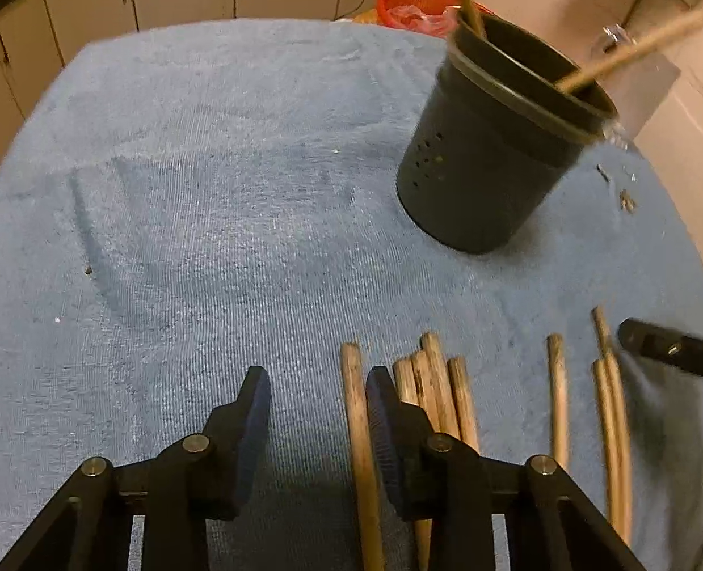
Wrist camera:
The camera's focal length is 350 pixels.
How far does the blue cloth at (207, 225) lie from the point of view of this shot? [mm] about 152 mm
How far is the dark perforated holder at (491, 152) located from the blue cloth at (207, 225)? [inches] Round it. about 5 in
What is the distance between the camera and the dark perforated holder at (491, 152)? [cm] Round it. about 12 cm
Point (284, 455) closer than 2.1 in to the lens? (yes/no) no
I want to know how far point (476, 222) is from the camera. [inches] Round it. about 6 in
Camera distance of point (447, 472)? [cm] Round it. about 7 cm
